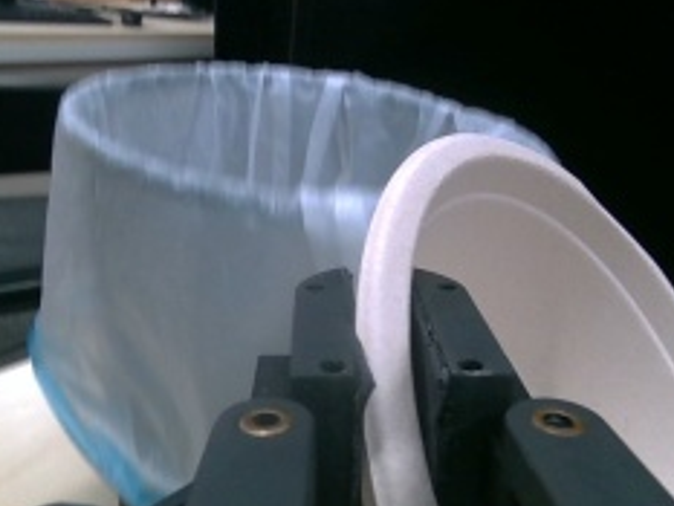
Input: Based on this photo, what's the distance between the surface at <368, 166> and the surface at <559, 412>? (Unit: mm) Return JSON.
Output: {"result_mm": 345}
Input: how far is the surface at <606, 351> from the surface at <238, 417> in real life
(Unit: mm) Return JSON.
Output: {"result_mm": 180}
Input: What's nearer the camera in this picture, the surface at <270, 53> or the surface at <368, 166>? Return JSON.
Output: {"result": "surface at <368, 166>"}
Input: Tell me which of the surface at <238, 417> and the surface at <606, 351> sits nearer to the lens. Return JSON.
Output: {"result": "surface at <238, 417>"}
